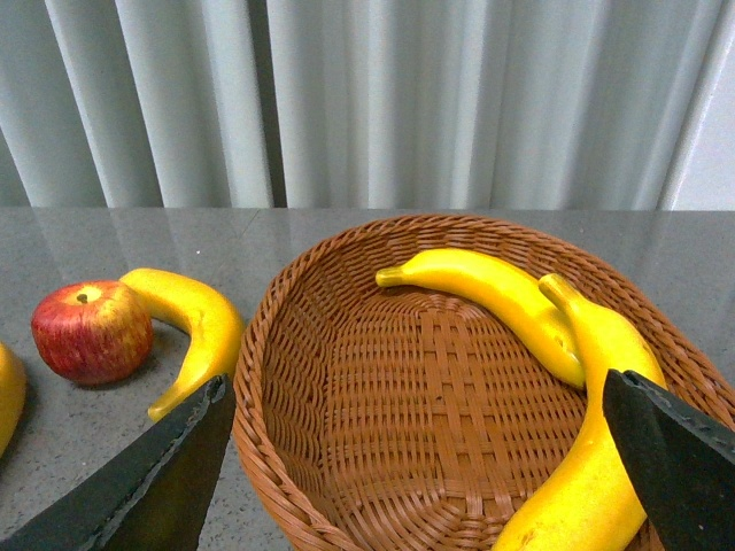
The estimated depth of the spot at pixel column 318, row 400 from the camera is 11.5 in.
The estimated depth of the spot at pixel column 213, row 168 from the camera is 25.5 in.
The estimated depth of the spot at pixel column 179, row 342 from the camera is 14.5 in.
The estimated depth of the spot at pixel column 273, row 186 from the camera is 25.0 in.
